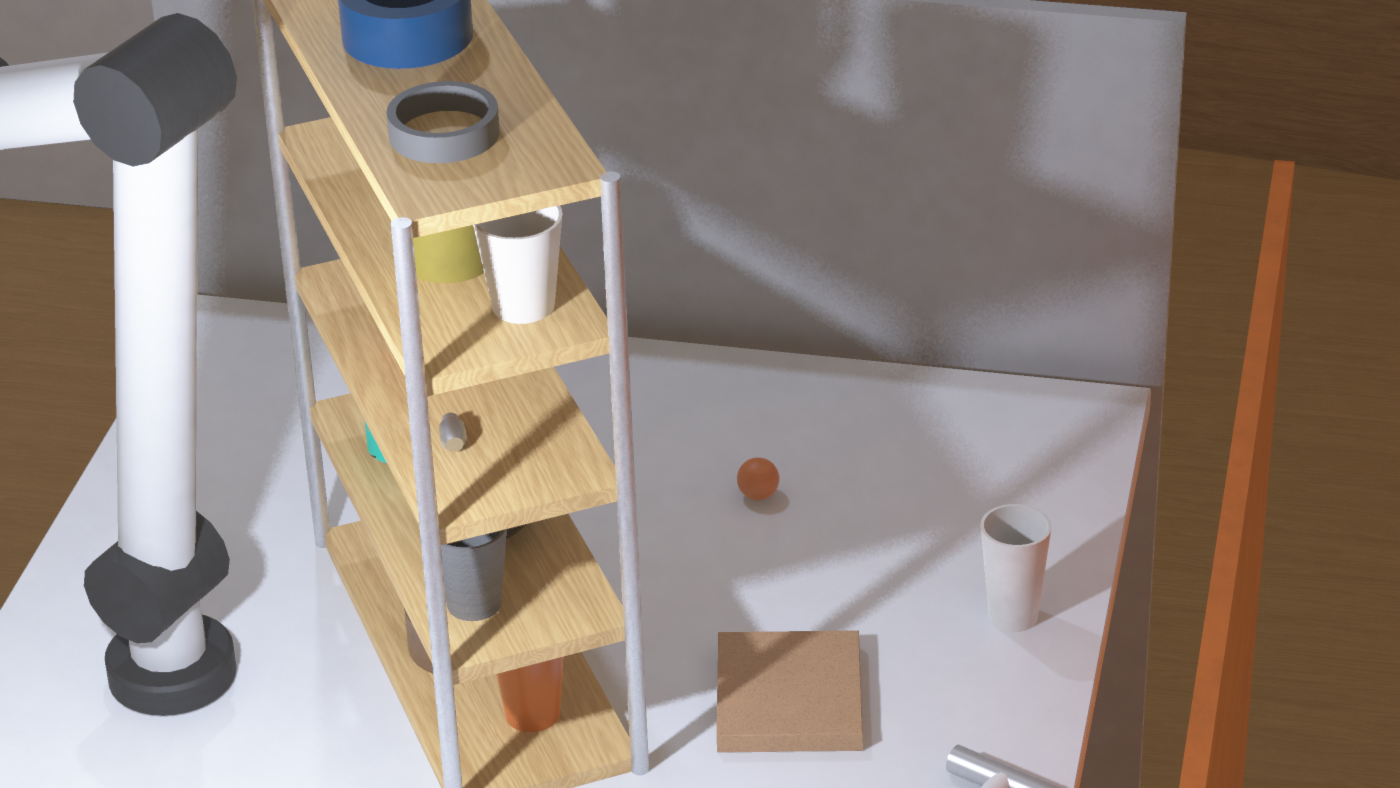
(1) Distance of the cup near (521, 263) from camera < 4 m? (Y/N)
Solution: Y
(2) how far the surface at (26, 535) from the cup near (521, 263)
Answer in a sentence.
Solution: The actual distance between the surface at (26, 535) and the cup near (521, 263) is close to 2.28 m.
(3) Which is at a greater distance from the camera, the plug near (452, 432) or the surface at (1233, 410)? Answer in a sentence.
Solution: Of the two, the plug near (452, 432) and the surface at (1233, 410), the farther is the surface at (1233, 410).
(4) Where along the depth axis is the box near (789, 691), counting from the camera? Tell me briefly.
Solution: The box near (789, 691) is at a depth of 3.18 m.
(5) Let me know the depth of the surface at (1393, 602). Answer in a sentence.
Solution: By my estimate, the surface at (1393, 602) is 4.72 m from the camera.
